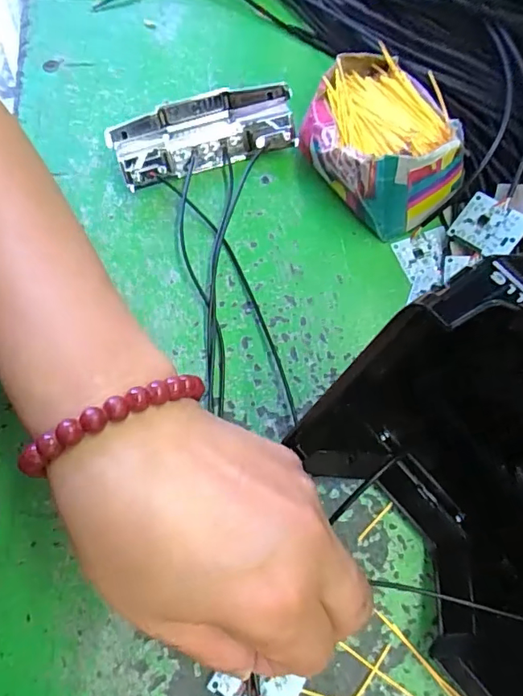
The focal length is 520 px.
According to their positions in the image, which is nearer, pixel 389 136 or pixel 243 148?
pixel 389 136

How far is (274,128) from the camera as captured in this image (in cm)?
28.2

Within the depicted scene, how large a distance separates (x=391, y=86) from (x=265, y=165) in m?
0.078

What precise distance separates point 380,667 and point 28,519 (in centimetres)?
16.3

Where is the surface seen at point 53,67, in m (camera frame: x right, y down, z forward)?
(-0.125, -0.169, 0.313)

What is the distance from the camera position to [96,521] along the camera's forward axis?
6.09 inches

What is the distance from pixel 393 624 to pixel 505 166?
221 millimetres

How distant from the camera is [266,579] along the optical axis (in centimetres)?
15.0

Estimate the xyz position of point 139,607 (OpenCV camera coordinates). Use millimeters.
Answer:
(-37, 79, 158)

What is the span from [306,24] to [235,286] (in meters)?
0.182

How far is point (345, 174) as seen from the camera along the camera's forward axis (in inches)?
10.11

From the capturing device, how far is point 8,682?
0.690 ft

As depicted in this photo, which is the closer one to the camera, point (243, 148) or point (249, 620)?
point (249, 620)

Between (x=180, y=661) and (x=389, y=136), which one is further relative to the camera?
(x=389, y=136)

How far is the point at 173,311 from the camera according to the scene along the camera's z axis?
0.261m

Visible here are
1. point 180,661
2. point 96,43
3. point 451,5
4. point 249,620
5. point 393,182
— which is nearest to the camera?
point 249,620

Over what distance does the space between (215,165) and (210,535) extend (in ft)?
0.676

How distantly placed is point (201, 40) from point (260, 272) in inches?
6.35

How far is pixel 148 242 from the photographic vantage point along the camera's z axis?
0.274 metres

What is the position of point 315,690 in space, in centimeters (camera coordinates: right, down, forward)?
(2.2, 13.8, 20.9)

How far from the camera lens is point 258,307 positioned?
0.863ft

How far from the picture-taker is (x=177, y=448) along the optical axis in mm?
167

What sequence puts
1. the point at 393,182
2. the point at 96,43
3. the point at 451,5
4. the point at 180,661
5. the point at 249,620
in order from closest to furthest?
the point at 249,620, the point at 180,661, the point at 393,182, the point at 451,5, the point at 96,43
